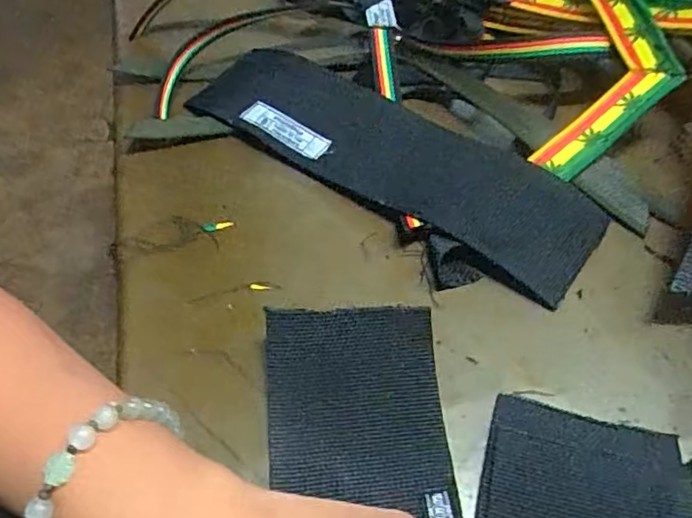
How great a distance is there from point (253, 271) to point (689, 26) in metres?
0.296

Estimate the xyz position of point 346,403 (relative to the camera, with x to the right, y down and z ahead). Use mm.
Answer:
(0, 65, 264)

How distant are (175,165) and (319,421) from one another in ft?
0.625

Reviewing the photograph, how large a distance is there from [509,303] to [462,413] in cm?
6.5

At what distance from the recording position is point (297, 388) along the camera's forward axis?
0.871 feet

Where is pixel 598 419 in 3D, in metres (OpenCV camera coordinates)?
(0.112, 0.071, 0.260)

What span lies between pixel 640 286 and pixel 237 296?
0.210m

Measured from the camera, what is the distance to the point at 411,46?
1.345 ft

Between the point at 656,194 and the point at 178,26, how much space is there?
0.366m

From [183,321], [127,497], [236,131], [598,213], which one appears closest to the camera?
[127,497]

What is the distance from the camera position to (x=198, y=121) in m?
0.378

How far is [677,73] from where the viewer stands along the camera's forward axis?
1.121 feet

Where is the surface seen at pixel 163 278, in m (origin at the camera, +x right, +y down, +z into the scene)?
(-0.097, 0.010, 0.311)

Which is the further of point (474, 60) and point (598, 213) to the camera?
point (474, 60)

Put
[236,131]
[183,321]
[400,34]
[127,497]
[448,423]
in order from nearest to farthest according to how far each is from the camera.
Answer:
1. [127,497]
2. [448,423]
3. [183,321]
4. [236,131]
5. [400,34]

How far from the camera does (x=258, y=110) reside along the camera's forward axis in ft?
1.232

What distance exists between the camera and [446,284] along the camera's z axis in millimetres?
305

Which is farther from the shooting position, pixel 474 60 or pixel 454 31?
pixel 454 31

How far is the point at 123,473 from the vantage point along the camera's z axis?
0.186 m

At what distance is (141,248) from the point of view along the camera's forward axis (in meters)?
0.322

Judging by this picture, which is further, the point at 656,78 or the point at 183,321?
the point at 656,78

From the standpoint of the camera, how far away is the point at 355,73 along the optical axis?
0.409 meters
